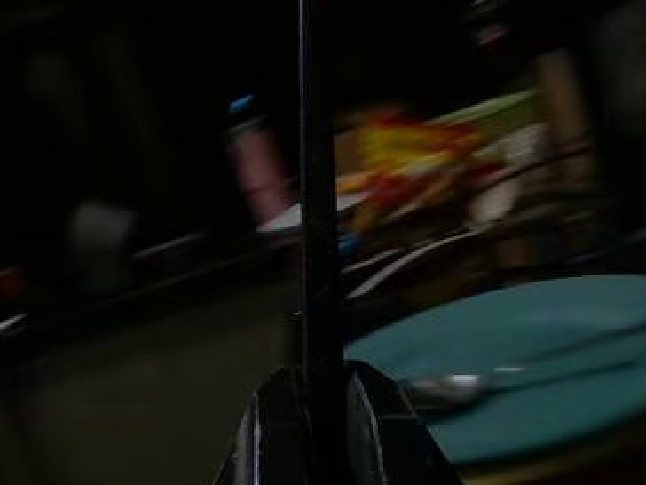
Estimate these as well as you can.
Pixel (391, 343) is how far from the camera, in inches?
17.7
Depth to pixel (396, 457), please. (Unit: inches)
3.1
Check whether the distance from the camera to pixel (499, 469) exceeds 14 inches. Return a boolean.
False
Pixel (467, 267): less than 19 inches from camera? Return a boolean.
False
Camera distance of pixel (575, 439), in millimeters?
264
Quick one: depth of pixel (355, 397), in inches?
3.7
